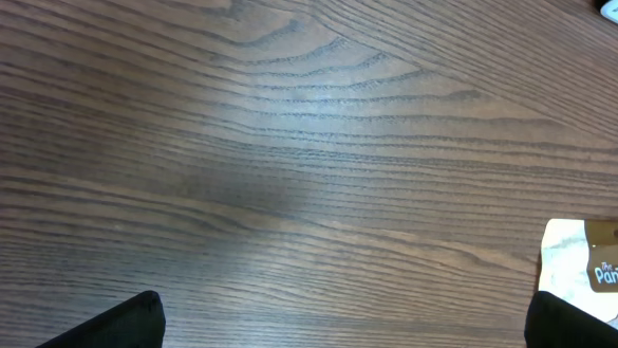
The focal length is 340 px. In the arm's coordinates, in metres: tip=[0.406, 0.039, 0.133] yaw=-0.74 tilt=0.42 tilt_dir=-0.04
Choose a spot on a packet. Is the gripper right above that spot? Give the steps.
Packet: at (606, 257)
Going straight down, the gripper lands at: (269, 200)
Error right in the picture: about 0.312 m
Error up in the picture: about -0.071 m
Picture right, in the arm's axes = (cos(yaw), sin(yaw)) = (cos(-0.74), sin(-0.74)) = (0.738, -0.674)
Picture up, in the arm's axes = (-sin(yaw), cos(yaw)) = (0.674, 0.738)
Move = error right * picture right + error up * picture up = 0.312 * (0.738, -0.674) + (-0.071) * (0.674, 0.738) = (0.182, -0.263) m
Goal = tip + move = (0.406, 0.039) + (0.182, -0.263) = (0.588, -0.224) m
Distance to move = sqrt(0.182^2 + (-0.263)^2) = 0.320 m
Lined up (within 0.02 m)? 0.320 >= 0.02, so no
